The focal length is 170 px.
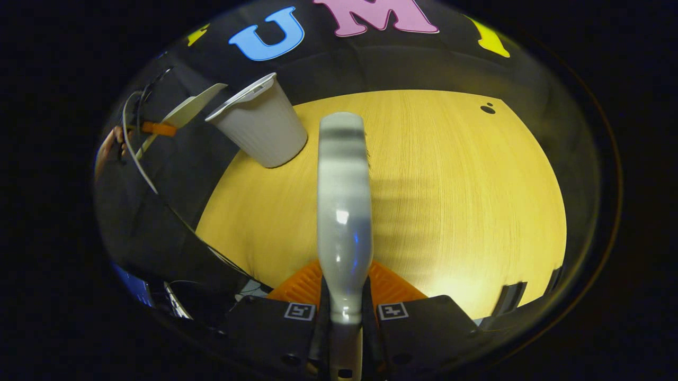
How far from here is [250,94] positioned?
4.9 centimetres
